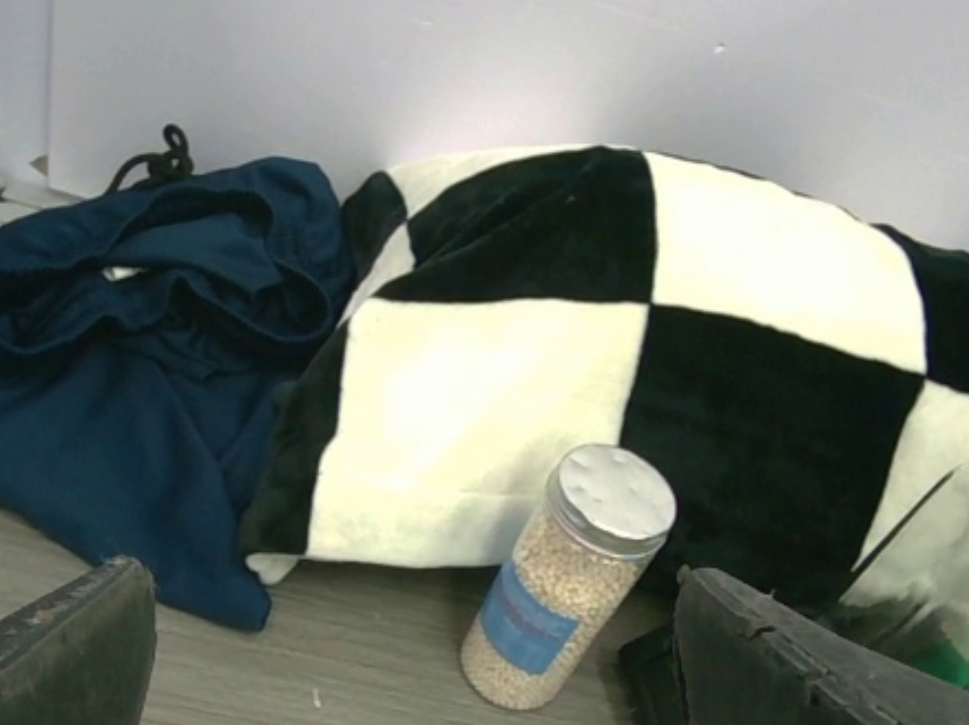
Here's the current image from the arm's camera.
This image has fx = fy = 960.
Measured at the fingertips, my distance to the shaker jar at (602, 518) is 275 mm.
